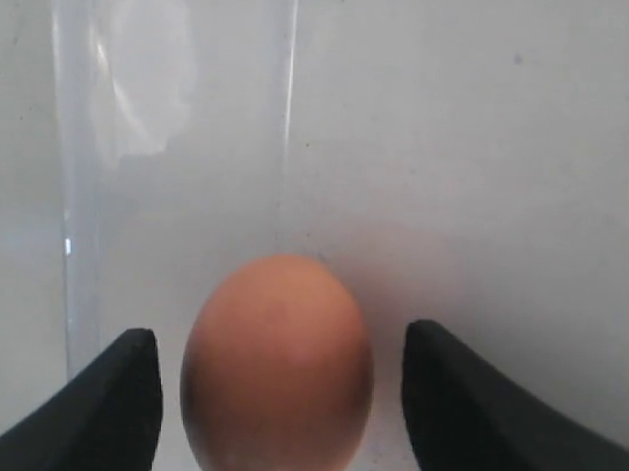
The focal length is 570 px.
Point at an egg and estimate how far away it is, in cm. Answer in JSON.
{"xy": [276, 389], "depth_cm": 10.7}
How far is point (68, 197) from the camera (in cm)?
24.2
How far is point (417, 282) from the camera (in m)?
0.131
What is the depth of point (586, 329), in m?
0.108
